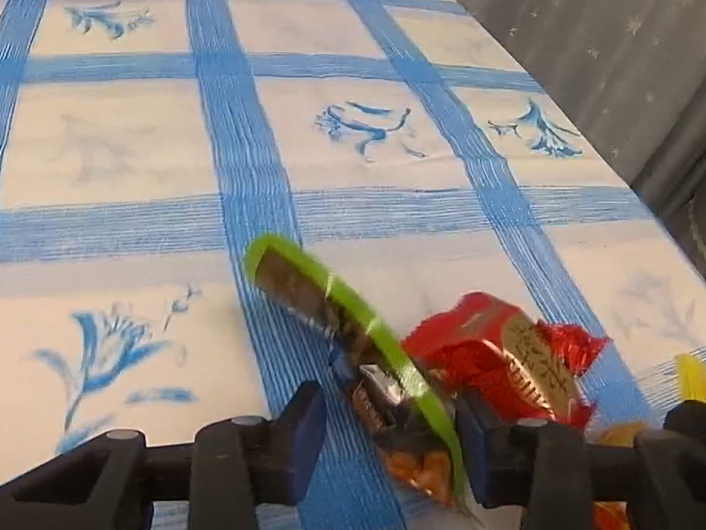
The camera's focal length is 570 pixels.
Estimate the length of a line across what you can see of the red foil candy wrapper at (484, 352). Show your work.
True size ≈ 5.2 cm
Edge pixels: (417, 328), (576, 385)
Size in pixels = √((576 - 417)² + (385 - 328)²) = 169 px
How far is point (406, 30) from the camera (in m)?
0.372
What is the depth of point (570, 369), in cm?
17.3
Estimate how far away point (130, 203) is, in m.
0.200
